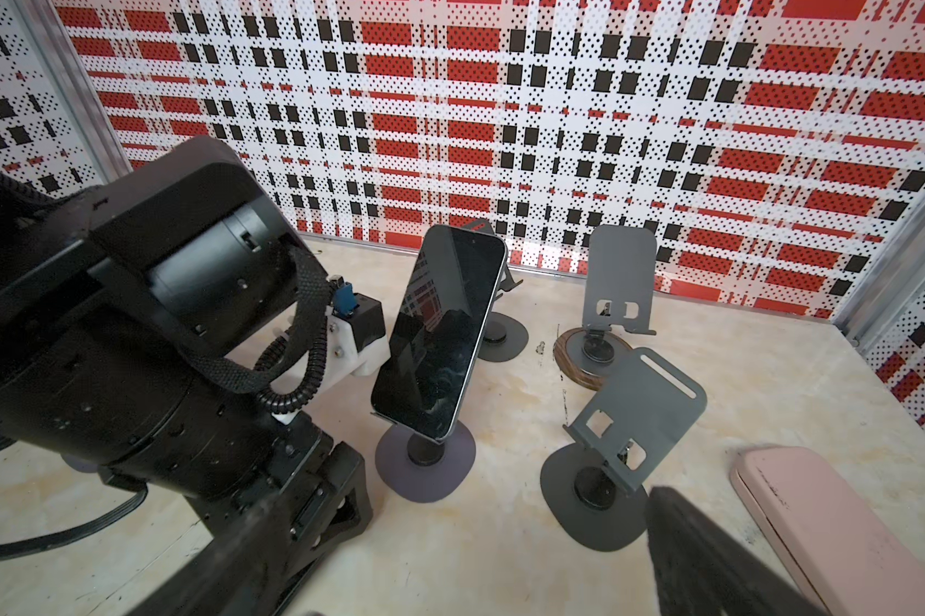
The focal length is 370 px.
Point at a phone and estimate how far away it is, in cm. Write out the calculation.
Location: (442, 332)
Endpoints: (406, 426), (471, 231)
Apparent size = sqrt((471 - 406)^2 + (426 - 231)^2) = 206 px
Real size ≈ 14.5 cm
Distance from the camera = focal length * real size / apparent size = 370 * 14.5 / 206 = 26.0 cm
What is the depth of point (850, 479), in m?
0.320
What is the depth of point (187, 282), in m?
0.137
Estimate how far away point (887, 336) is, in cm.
47.9
